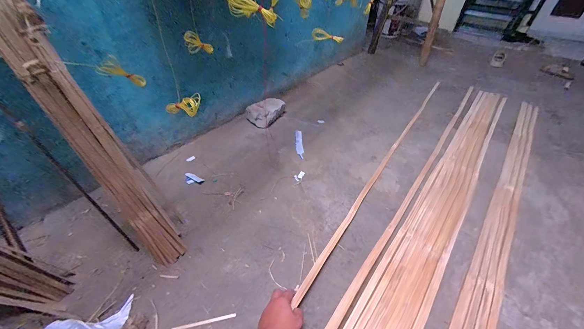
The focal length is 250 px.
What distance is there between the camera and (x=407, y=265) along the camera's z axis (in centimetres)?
72.0

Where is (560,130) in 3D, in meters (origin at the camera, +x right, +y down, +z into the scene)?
(1.392, -0.175, 1.280)

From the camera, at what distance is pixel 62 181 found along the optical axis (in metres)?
0.785

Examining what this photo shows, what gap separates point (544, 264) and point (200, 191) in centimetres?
112.8

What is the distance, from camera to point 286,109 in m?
1.337

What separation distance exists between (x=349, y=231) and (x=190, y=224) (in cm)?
52.9

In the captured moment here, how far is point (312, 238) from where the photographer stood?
0.789 m

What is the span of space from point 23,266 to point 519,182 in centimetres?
160.0

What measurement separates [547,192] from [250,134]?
122.8 centimetres

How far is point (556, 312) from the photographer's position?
0.633 meters

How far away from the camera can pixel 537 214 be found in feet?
2.849

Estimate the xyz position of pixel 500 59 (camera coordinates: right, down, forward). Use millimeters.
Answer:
(1695, -855, 2005)

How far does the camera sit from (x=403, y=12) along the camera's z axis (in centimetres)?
224.7

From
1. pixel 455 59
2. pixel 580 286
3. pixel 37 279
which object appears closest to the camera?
pixel 37 279

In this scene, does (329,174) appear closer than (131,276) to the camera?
No

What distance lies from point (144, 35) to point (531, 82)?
2315 millimetres

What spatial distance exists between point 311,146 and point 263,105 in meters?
0.320

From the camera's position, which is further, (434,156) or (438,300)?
(434,156)

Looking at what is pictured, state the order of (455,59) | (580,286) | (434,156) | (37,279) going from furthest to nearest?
(455,59)
(434,156)
(580,286)
(37,279)

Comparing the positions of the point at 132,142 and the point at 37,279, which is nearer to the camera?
the point at 37,279

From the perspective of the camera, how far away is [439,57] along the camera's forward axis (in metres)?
2.014

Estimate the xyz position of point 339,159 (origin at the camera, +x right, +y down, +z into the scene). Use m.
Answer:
(0.215, -0.021, 1.104)

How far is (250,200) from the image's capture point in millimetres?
900
